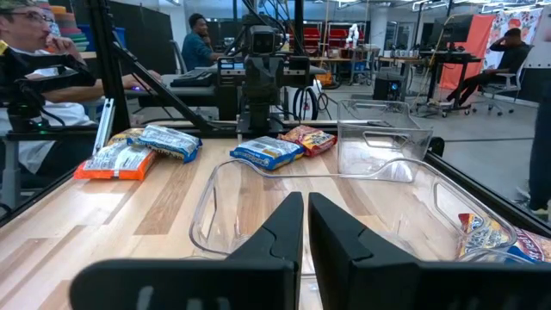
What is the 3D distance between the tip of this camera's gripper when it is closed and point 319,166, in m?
0.487

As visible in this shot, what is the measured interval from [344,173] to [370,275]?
1.707 ft

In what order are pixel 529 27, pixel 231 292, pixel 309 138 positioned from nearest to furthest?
pixel 231 292, pixel 309 138, pixel 529 27

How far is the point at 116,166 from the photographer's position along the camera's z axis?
50.5 cm

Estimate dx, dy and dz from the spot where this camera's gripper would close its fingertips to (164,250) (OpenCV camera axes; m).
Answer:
(-0.154, 0.097, 0.231)

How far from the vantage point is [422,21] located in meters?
4.503

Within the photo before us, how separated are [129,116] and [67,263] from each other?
0.533 meters

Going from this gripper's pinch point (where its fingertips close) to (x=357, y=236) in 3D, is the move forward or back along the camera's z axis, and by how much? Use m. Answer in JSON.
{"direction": "back", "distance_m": 0.040}

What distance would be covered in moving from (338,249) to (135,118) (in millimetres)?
899

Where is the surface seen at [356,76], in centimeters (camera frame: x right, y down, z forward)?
(133.1, -139.3, 490.6)

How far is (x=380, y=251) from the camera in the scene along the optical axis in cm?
6.3

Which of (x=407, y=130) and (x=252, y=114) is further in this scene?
(x=252, y=114)

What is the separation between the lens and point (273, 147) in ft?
1.982

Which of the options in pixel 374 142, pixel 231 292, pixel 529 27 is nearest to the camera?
pixel 231 292

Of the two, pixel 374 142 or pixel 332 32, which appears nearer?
pixel 374 142

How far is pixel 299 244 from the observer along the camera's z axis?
6.7cm

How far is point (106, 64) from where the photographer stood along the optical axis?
69.1cm

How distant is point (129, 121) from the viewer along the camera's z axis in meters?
0.760

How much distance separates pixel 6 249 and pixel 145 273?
0.450 metres

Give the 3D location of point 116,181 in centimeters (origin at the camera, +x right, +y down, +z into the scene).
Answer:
(-30.2, 4.7, 51.0)

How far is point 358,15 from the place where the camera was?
179.67 inches

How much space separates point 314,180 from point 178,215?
0.253m

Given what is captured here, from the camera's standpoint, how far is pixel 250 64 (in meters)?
0.539

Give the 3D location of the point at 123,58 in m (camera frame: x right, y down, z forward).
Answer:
(-0.400, -0.245, 0.703)

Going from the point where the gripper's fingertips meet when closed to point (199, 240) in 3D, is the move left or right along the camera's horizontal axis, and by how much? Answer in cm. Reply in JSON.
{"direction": "left", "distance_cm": 11.6}

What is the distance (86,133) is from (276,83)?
561mm

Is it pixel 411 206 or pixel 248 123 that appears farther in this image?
pixel 248 123
